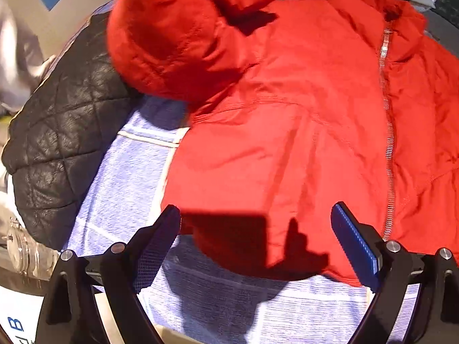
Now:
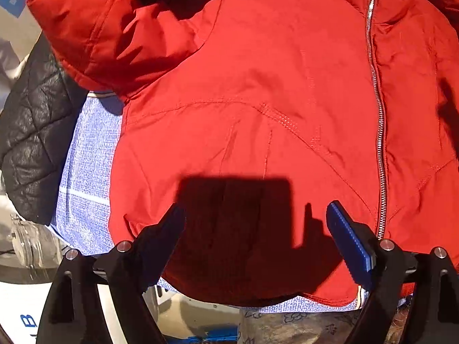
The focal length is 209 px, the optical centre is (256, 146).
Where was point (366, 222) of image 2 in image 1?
hidden
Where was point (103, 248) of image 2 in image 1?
hidden
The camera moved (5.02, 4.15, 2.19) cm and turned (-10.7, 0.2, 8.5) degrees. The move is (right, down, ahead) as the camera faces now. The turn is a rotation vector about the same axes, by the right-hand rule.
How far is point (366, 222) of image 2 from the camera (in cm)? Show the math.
In image 1: hidden, so can't triangulate
Estimated depth ≈ 16.5 cm
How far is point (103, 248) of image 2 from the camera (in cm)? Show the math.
In image 1: hidden, so can't triangulate
Estimated depth ≈ 20.3 cm
